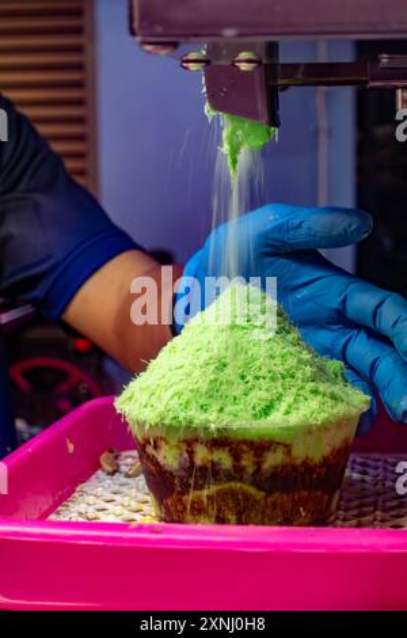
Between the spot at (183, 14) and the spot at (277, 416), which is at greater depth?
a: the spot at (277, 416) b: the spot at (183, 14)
a
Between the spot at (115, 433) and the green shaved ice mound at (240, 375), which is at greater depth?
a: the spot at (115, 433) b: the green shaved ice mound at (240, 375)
a
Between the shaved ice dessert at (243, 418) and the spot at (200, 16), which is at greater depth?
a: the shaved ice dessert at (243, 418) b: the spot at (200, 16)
a
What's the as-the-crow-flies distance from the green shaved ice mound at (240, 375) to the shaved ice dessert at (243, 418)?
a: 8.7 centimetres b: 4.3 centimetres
b
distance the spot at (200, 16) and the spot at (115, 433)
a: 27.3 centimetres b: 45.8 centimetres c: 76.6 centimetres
b
